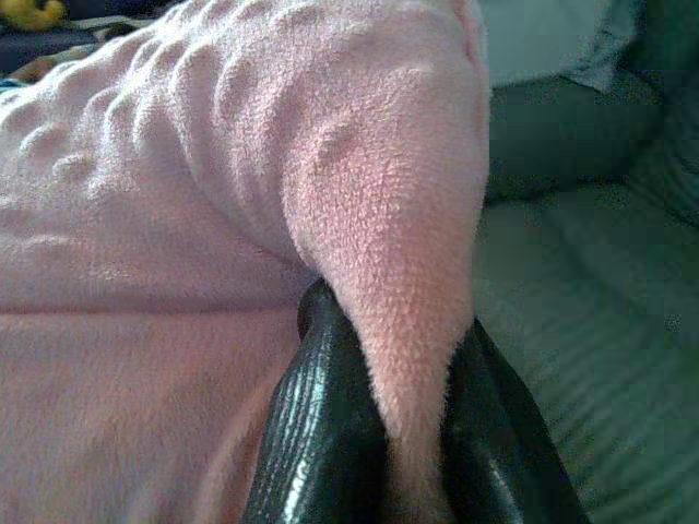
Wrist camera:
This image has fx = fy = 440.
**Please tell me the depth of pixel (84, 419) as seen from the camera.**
It's about 91 millimetres away.

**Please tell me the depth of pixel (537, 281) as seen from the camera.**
It's about 530 millimetres away.

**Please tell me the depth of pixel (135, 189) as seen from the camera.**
It's about 107 millimetres away.

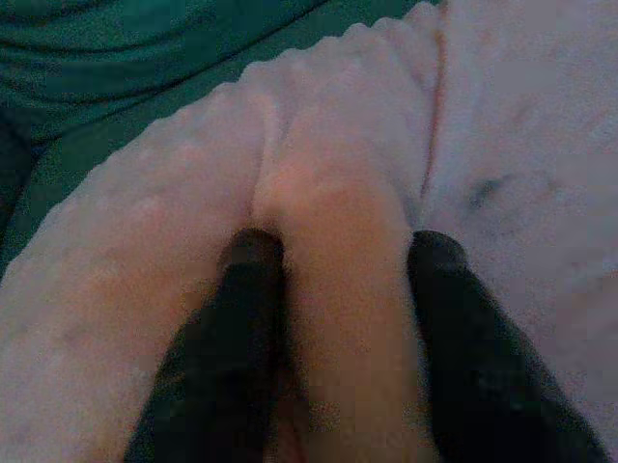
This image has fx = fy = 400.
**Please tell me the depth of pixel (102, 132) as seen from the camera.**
It's about 291 millimetres away.

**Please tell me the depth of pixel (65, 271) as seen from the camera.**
It's about 96 millimetres away.

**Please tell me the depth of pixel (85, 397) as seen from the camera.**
It's about 70 millimetres away.

